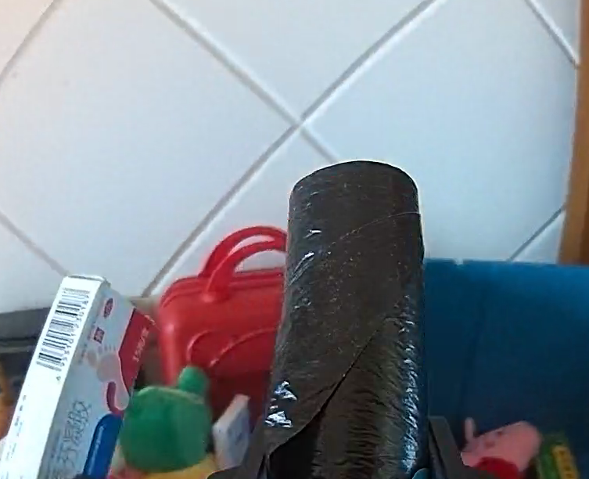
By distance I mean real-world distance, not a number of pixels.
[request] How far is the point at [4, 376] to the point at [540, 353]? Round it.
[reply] 74 centimetres
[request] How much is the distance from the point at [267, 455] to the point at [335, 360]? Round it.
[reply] 3 centimetres
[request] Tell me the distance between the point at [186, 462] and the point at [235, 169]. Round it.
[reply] 40 centimetres
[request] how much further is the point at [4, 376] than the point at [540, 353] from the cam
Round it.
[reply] 8 centimetres
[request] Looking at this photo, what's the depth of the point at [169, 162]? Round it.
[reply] 68 centimetres
